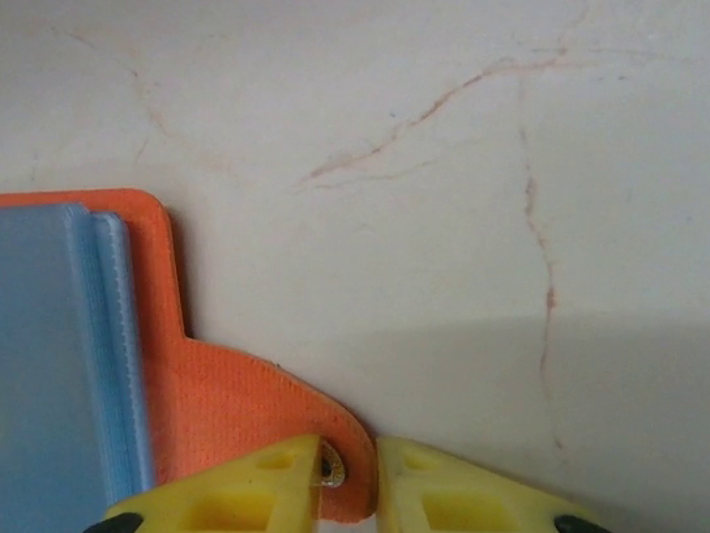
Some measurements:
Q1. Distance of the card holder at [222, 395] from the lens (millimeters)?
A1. 100

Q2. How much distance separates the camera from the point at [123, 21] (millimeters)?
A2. 102

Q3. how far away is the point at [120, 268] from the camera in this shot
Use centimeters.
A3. 9.6

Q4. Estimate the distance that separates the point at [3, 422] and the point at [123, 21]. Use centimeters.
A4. 9.1

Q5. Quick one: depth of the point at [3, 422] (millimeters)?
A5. 112

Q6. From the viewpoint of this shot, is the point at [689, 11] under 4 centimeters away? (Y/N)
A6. N

